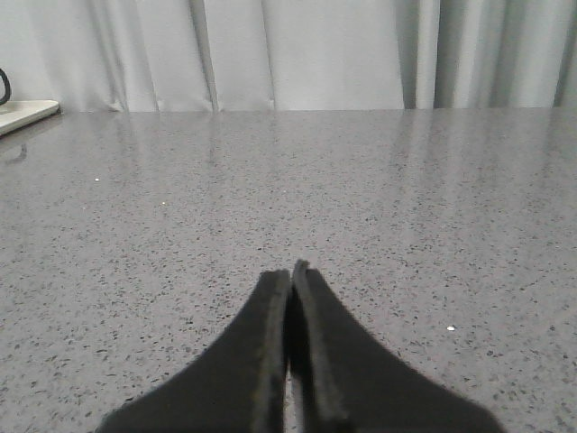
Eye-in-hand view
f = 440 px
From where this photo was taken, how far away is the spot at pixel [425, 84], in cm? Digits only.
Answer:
66
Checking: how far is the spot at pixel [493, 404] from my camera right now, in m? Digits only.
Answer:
0.18
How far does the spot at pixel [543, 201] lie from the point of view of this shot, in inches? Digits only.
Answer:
14
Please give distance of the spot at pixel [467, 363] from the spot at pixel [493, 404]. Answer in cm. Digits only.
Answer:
2
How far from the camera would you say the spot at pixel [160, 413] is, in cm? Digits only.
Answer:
6
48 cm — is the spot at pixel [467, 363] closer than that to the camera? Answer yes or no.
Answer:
Yes
